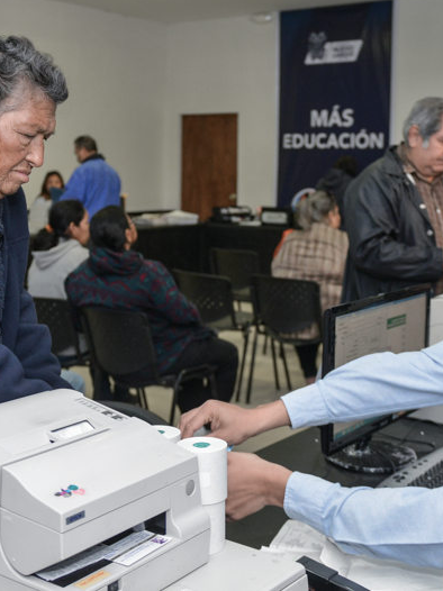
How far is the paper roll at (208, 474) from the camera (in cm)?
108.0
